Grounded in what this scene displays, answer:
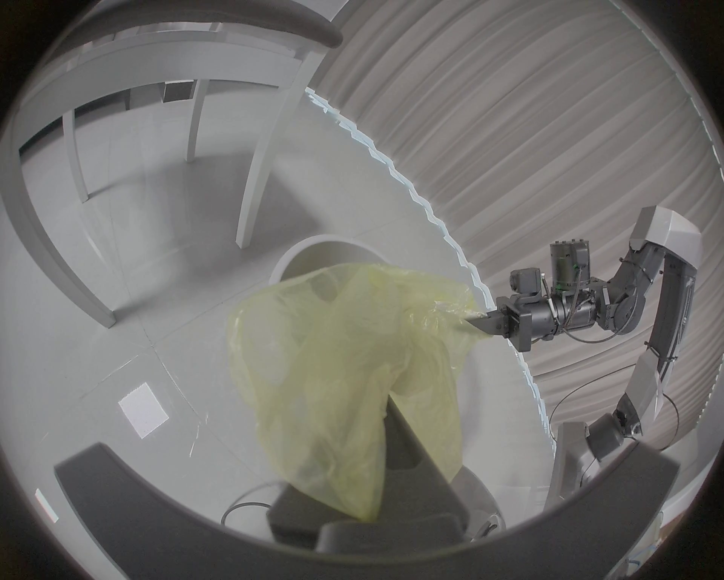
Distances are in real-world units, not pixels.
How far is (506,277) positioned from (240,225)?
57.61 inches

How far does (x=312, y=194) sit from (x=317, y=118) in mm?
934

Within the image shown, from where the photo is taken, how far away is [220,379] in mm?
285

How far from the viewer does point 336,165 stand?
2.782 ft

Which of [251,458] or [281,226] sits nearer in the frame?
[251,458]

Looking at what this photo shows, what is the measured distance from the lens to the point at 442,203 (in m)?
1.207

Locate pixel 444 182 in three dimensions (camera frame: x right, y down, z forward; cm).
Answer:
(54.1, -71.8, 113.4)

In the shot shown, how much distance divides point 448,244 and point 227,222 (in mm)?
1226

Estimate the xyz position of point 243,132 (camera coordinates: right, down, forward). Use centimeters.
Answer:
(-48.7, -65.0, 58.0)

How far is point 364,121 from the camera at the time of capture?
1180mm

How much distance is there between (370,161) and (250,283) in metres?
1.139

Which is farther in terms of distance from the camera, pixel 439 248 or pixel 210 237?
pixel 439 248

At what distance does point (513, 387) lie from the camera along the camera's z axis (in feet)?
3.297

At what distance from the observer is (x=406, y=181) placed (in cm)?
126.8

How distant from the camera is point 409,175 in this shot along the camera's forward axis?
4.080 ft

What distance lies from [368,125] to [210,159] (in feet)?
4.029

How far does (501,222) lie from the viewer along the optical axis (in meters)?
1.027

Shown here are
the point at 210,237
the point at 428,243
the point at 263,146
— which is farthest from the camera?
the point at 428,243

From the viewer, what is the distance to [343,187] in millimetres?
779

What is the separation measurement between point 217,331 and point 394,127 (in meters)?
1.534

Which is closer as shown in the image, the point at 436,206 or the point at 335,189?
the point at 335,189

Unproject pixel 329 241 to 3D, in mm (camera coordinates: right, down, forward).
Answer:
(-44, -67, 256)

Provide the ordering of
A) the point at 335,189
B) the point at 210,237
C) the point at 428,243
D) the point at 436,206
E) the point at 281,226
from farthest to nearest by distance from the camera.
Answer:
the point at 436,206 → the point at 428,243 → the point at 335,189 → the point at 281,226 → the point at 210,237
